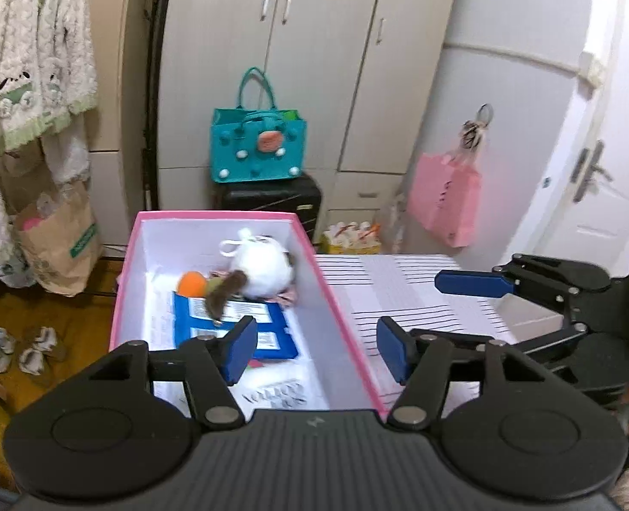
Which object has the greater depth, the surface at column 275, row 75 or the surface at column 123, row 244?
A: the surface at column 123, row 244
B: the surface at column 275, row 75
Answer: A
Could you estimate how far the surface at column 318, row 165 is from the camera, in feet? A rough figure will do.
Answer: 4 ft
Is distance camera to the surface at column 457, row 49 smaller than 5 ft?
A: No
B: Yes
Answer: B
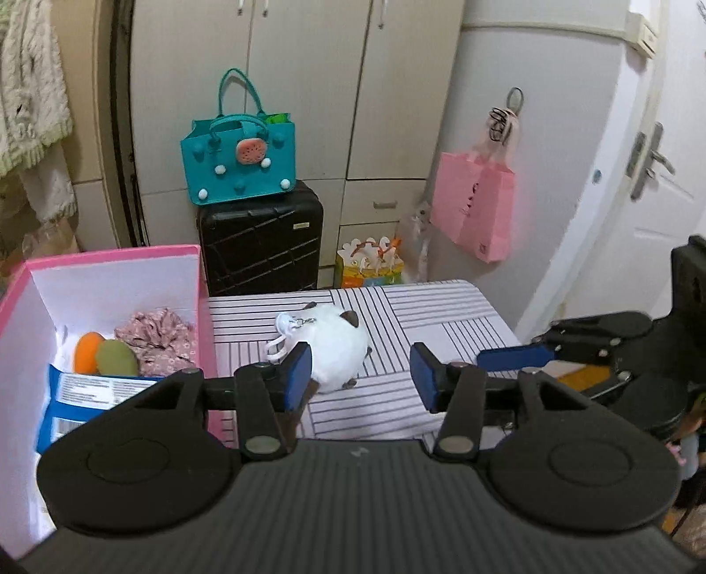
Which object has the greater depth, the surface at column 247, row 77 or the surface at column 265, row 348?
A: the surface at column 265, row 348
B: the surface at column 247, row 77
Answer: B
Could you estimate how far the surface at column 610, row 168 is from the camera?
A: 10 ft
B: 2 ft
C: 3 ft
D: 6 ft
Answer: B
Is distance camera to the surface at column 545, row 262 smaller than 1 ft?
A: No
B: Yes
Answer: A
